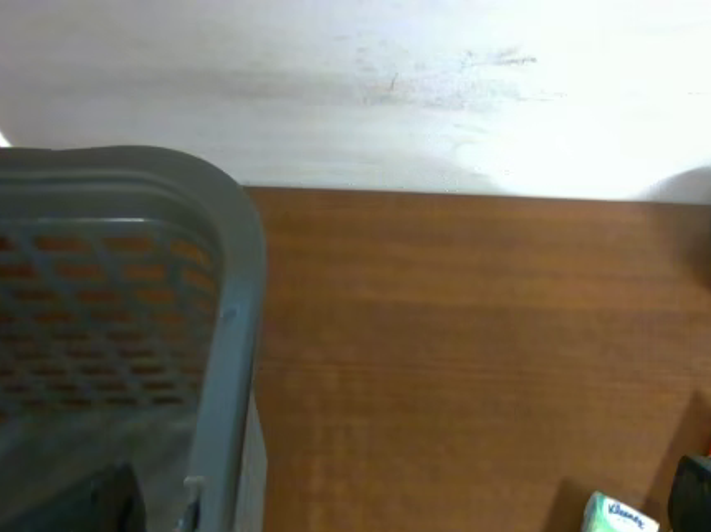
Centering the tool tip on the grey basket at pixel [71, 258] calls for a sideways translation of 0.177 metres to the left.
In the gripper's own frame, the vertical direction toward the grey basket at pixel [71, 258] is down.
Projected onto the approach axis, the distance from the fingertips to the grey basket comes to 0.189 metres.
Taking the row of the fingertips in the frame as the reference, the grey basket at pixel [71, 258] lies above it.
